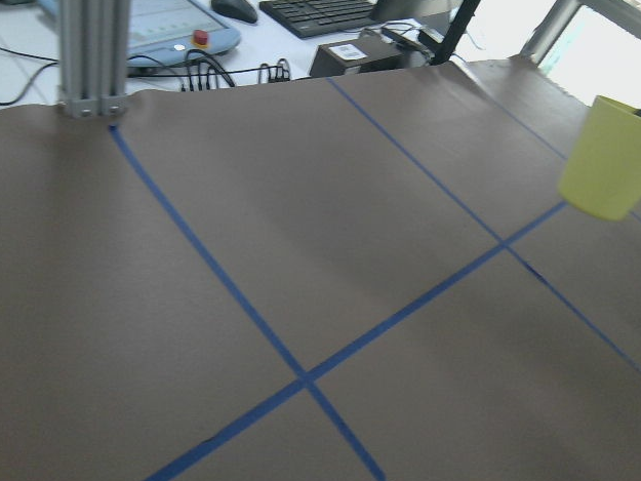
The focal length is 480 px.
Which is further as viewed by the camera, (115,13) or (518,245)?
(518,245)

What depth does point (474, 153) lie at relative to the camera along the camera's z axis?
0.724 metres

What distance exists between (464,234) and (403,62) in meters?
0.497

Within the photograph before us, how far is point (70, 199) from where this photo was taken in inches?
17.94

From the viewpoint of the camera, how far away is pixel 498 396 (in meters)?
0.464

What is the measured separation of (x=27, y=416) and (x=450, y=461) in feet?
1.092

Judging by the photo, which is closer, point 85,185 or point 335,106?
point 85,185

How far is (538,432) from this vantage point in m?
0.451

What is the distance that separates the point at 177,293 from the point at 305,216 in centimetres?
17.1

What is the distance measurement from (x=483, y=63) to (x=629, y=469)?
2.455 ft

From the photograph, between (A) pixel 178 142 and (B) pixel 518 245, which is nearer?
(A) pixel 178 142

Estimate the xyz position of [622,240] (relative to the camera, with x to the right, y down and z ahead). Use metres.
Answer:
(0.445, 0.000, 0.699)

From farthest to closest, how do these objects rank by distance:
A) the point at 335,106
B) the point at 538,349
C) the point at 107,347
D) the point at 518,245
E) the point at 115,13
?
the point at 335,106 → the point at 518,245 → the point at 538,349 → the point at 115,13 → the point at 107,347

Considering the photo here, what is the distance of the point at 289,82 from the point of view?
0.692 meters

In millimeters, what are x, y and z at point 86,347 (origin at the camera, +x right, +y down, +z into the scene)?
(-184, 84, 376)

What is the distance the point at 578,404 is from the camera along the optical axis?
48.7 centimetres

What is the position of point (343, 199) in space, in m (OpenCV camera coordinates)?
(0.027, -0.049, 0.572)

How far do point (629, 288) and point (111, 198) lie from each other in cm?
64.9

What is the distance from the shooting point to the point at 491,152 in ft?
2.434

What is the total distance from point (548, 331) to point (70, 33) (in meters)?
0.590

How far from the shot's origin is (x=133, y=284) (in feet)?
1.380

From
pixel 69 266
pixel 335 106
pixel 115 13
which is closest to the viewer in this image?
pixel 69 266

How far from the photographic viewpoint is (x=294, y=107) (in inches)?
25.92
